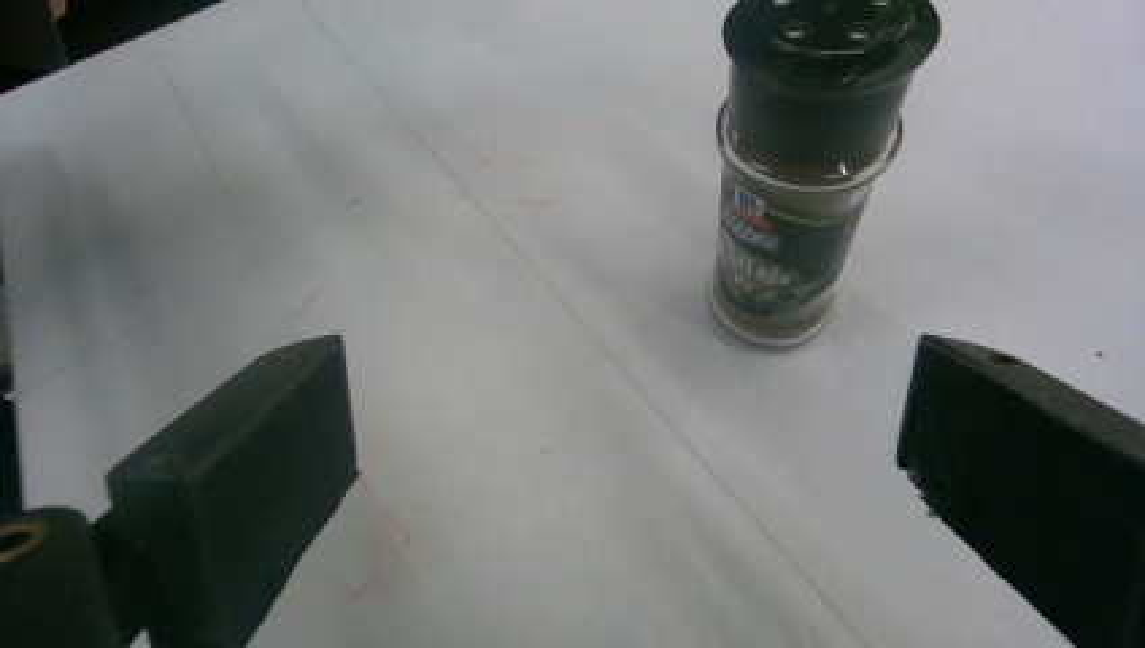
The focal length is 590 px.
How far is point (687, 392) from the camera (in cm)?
19.1
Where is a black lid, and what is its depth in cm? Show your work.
Pixel: (827, 55)
Edge pixels: (733, 81), (908, 81)
Size in the image = 908 - 733 = 175 px
Physical size ≈ 3.3 cm
Distance = focal length × physical size / size in the image = 590 × 3.3 / 175 = 11.1 cm
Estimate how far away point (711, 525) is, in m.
0.168
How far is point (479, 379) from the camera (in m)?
0.206
